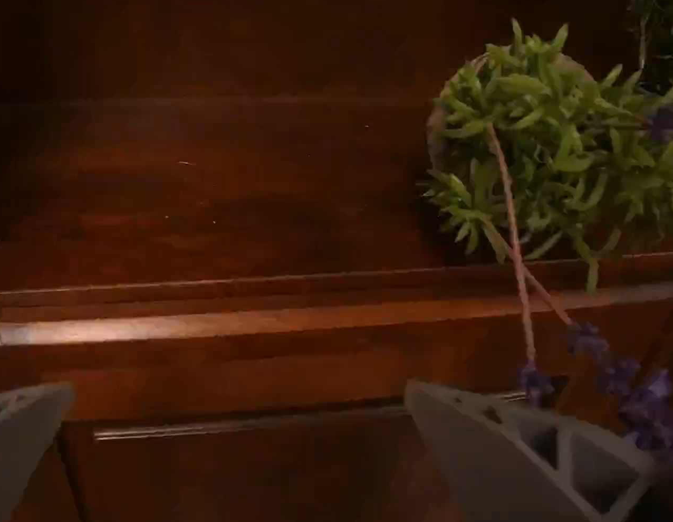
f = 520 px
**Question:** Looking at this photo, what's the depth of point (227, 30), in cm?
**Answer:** 42.7 centimetres.

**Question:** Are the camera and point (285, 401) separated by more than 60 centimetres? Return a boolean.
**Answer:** False

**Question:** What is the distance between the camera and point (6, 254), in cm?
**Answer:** 22.1 centimetres.

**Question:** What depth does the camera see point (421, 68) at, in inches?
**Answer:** 19.8 inches.

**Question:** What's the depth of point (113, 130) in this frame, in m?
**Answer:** 0.366 metres.

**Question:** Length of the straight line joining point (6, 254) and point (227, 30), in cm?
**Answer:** 29.4 centimetres.

